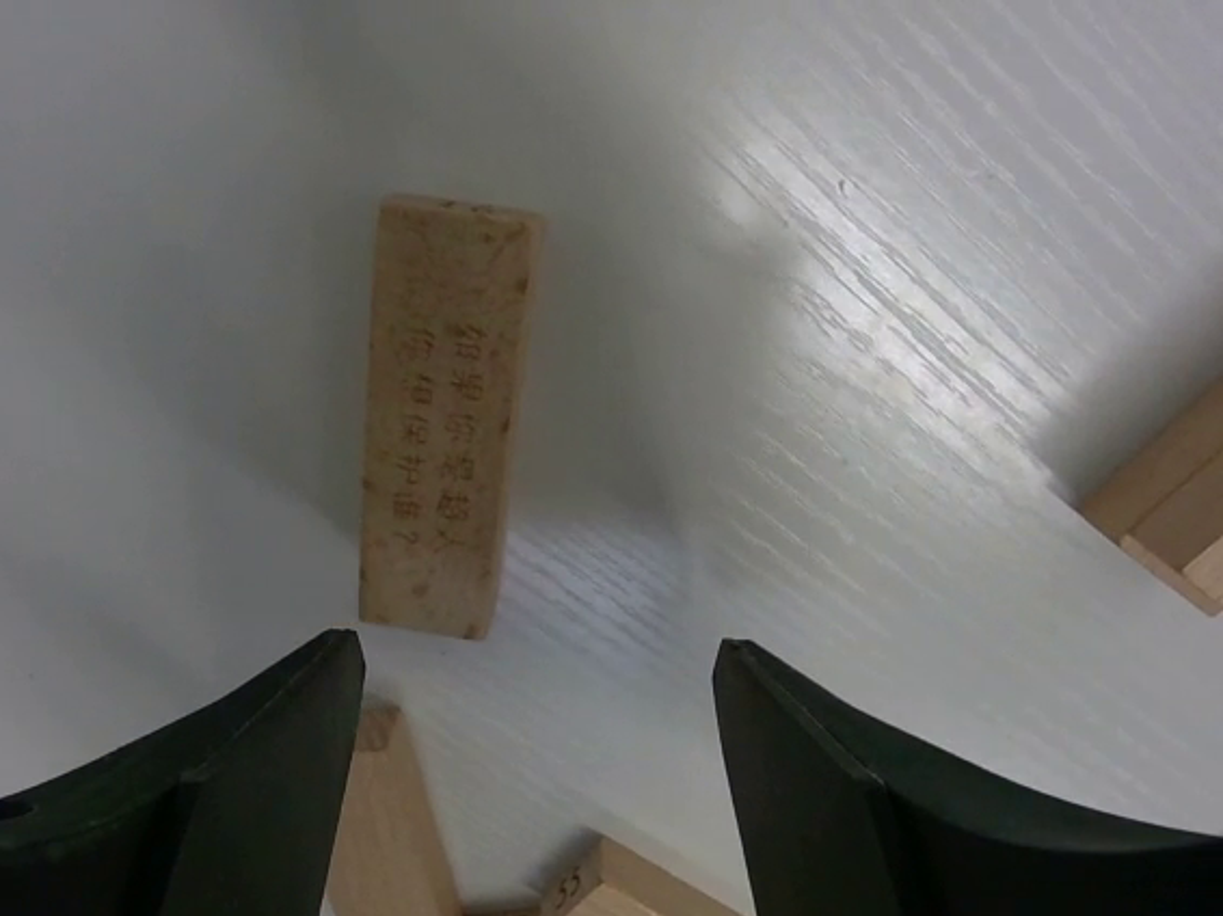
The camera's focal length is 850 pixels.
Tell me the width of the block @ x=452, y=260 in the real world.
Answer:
24 mm
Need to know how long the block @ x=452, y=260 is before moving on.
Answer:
74 mm
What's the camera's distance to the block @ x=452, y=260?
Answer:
129 mm
